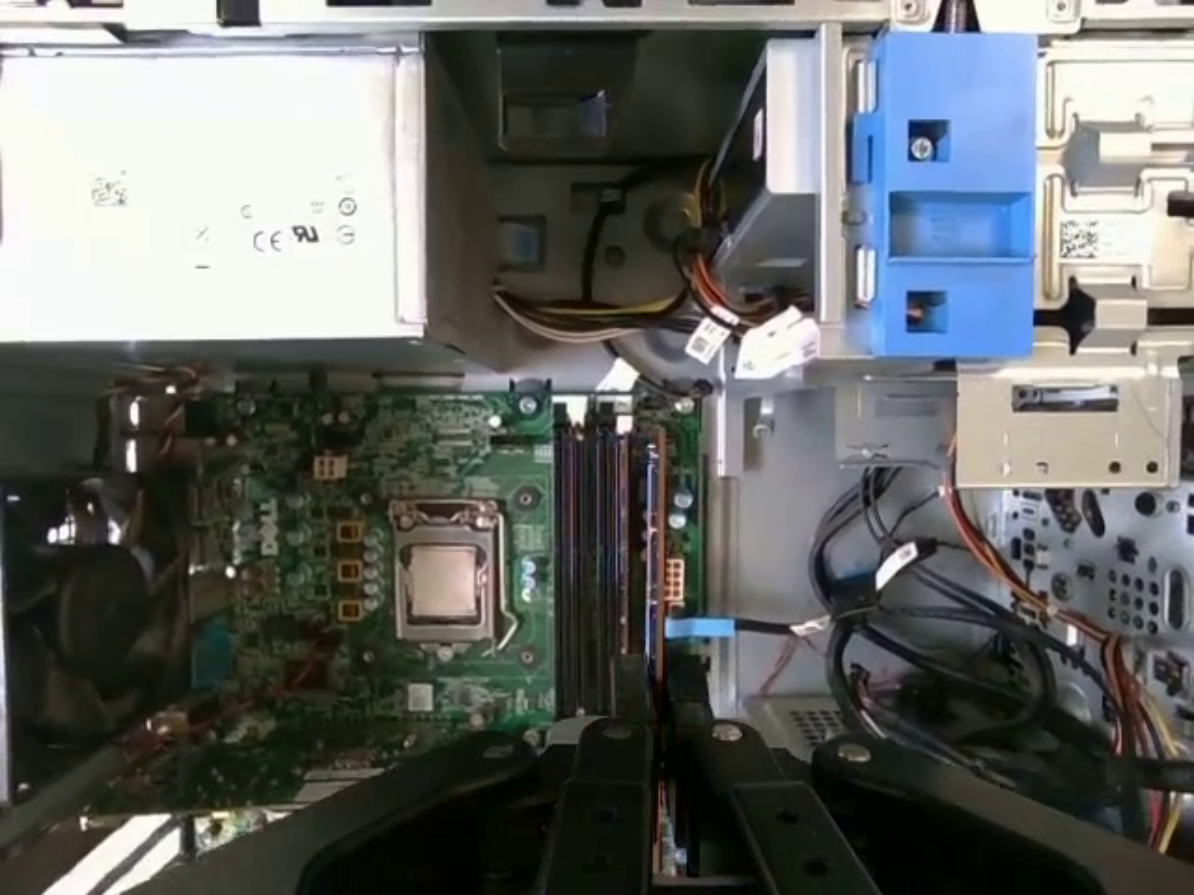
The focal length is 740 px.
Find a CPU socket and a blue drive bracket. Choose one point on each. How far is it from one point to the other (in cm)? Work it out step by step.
CPU socket: pixel (450, 541), depth: about 34.1 cm
Blue drive bracket: pixel (943, 150), depth: about 18.8 cm
Gap across the image: about 19.7 cm
Depth gap = 34.1 - 18.8 = 15.3 cm
Total distance = sqrt(gap across the image^2 + depth gap^2) = sqrt(19.7^2 + 15.3^2) = 24.9 cm
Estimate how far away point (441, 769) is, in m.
0.101
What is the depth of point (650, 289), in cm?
34.9
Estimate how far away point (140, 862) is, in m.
0.319
